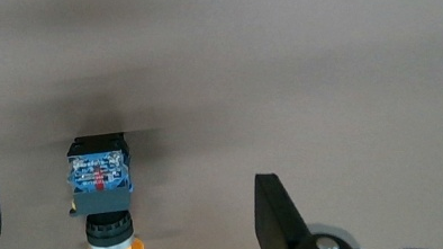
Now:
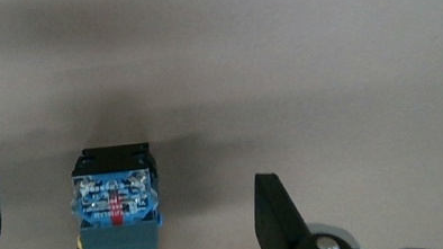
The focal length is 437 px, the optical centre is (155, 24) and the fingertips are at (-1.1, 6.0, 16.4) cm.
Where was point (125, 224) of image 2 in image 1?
[105, 189]
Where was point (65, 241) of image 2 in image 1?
[63, 204]
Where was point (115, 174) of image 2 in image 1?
[97, 154]
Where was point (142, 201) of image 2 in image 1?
[117, 173]
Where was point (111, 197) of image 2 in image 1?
[95, 170]
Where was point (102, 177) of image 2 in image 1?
[89, 156]
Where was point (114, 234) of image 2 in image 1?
[98, 197]
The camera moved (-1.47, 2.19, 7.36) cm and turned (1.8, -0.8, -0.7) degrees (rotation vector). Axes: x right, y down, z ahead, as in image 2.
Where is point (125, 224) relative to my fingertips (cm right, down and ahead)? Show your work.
Same point in image 1: (105, 189)
Lens distortion: small
Corrected for the turn = (105, 189) rotated by (-1.8, 0.8, 0.7) degrees = (108, 204)
Parallax in y = 204 - 224 = -20 px
Pixels from centre = 204 - 24 = 180 px
Depth = (focal length * move down - pixels from centre * move ahead) / parallax = (437 * 2.19 - 180 * 7.36) / (-20) = (957.03 - 1324.8) / (-20) = -367.77 / (-20) = 18.4 cm
Right of the camera = (x - centre x) * depth / focal length = (125 - 155) * 18.4 / 437 = -1.3 cm
Down from the camera = (y - centre y) * depth / focal length = (224 - 24) * 18.4 / 437 = 8.4 cm
From the fingertips = (right, down, depth) - fingertips = (-1.3, 8.4, 18.4) - (-1.1, 6.0, 16.4) = (-0.2, 2.4, 2.0) cm
Between the fingers? no
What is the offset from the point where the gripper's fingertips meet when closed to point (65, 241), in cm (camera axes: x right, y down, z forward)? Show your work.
Same point in image 1: (63, 204)
Lens distortion: small
Corrected for the turn = (63, 204) rotated by (-1.8, 0.8, 0.7) degrees = (66, 219)
Parallax in y = 219 - 241 = -22 px
Pixels from centre = 219 - 24 = 195 px
Depth = (focal length * move down - pixels from centre * move ahead) / parallax = (437 * 2.19 - 195 * 7.36) / (-22) = (957.03 - 1435.2) / (-22) = -478.17 / (-22) = 21.7 cm
Right of the camera = (x - centre x) * depth / focal length = (65 - 155) * 21.7 / 437 = -4.5 cm
Down from the camera = (y - centre y) * depth / focal length = (241 - 24) * 21.7 / 437 = 10.8 cm
From the fingertips = (right, down, depth) - fingertips = (-4.5, 10.8, 21.7) - (-1.1, 6.0, 16.4) = (-3.4, 4.8, 5.3) cm
Between the fingers? no
